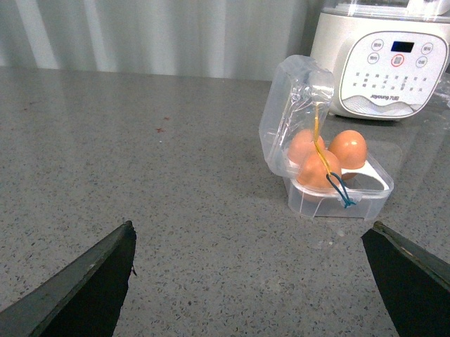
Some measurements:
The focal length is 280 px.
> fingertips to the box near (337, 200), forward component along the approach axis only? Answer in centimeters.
Around 13.2 cm to go.
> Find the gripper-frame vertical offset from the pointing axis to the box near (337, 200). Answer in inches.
Move 3.2 in down.
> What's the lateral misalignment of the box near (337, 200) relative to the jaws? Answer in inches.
Estimate: 3.7 in to the right.
